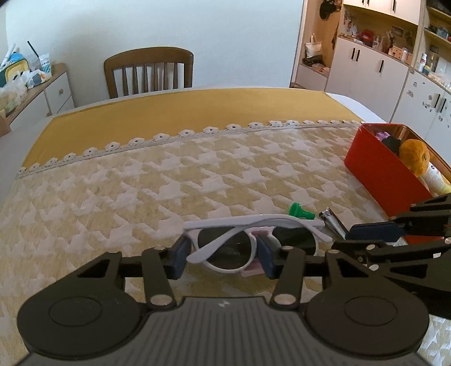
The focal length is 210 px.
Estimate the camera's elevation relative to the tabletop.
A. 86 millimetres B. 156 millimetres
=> B.
